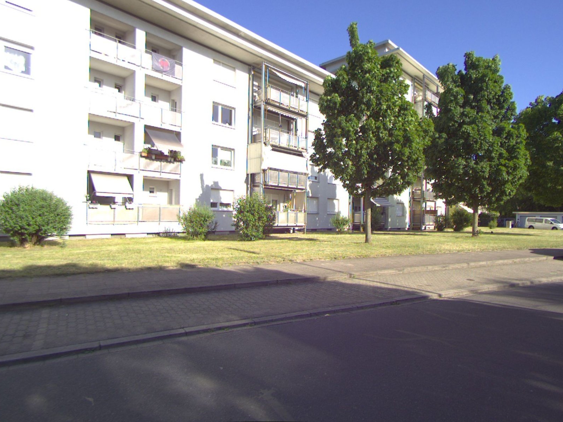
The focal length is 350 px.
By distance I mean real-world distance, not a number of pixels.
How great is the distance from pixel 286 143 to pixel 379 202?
12.0m

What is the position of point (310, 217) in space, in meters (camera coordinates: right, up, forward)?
(2.54, -0.57, 30.59)

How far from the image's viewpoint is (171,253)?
386 inches

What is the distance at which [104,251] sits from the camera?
32.6 feet

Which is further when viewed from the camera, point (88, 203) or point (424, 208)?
point (424, 208)

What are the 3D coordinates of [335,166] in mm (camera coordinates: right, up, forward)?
(2266, 1819, 14872)

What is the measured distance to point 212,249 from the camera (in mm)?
11105

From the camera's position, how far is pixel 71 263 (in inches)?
300

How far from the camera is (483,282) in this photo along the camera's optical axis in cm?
846

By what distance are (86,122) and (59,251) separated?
442 inches

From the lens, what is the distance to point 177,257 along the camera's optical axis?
30.0 feet

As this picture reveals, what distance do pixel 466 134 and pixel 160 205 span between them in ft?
61.2

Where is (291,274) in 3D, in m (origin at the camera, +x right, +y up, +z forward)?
(0.22, -1.39, 7.87)

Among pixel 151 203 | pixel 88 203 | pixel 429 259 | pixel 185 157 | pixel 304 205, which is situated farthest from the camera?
pixel 304 205

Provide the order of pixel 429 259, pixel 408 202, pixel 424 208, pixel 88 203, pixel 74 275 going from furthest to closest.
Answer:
pixel 424 208 → pixel 408 202 → pixel 88 203 → pixel 429 259 → pixel 74 275

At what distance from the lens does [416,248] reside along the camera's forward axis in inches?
522

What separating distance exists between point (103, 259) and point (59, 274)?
4.96 ft

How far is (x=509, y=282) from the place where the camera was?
8683 millimetres

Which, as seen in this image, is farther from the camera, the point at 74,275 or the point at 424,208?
the point at 424,208

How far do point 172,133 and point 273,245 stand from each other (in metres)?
11.4

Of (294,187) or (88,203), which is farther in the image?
(294,187)

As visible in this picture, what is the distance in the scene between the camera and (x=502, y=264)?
1129 cm

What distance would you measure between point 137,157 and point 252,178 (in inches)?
328
